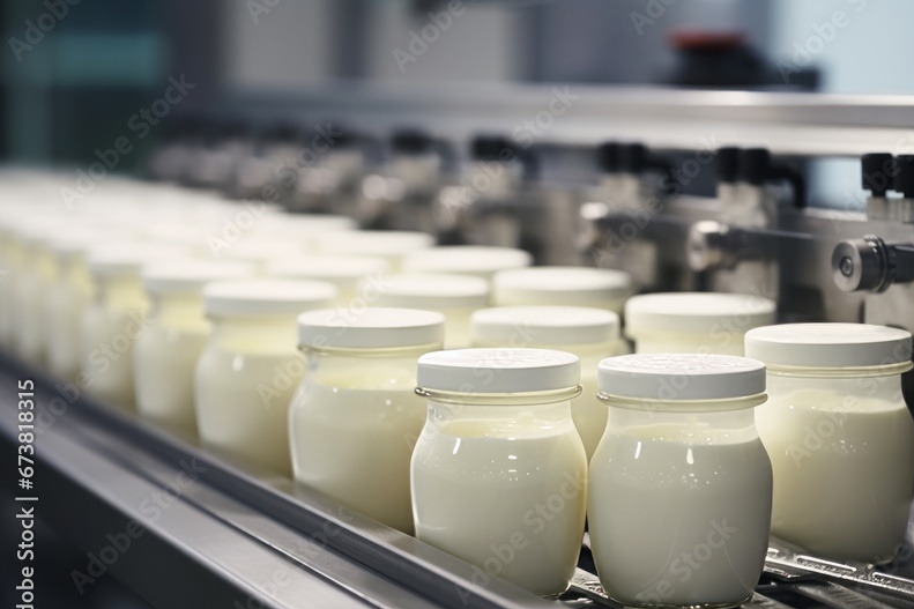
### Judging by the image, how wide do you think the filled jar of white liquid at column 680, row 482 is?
approx. 0.068 meters

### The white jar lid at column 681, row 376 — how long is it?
approx. 0.062 meters

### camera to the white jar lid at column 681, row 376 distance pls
approx. 0.696 meters

